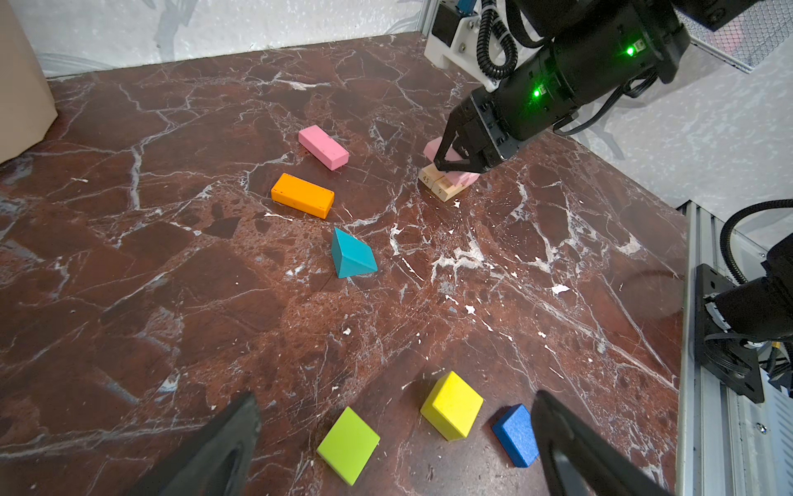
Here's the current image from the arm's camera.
Using screen coordinates where y increases downward, is the dy needed to move a cursor from the pink bar at pixel <331, 153> to the yellow cube at pixel <450, 410> negative or positive? Answer: Positive.
Would pulling the orange bar at pixel <293, 191> toward the yellow cube at pixel <450, 410> mean dragging it to the right in the image? Answer: Yes.
Looking from the camera, where would a wedge on the pink bar at pixel <331, 153> stop it from drifting sideways into the yellow cube at pixel <450, 410>, left or right? Answer: Right.
Gripper's leading side when heading for the orange bar at pixel <293, 191>, camera view: right or left? Answer: Left.
